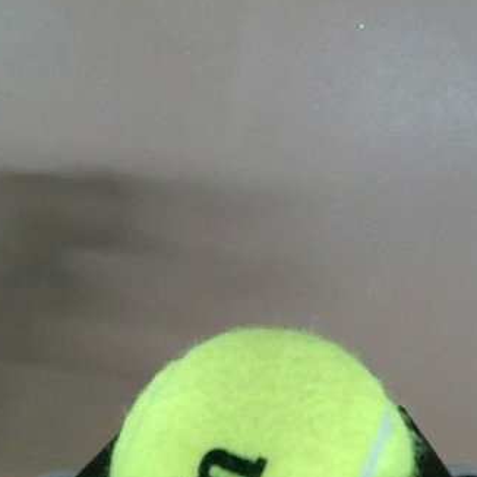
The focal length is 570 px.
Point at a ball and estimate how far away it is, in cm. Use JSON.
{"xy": [267, 455], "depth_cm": 10.1}
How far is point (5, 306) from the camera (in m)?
0.596
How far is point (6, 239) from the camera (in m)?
0.584
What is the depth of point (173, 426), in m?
0.107
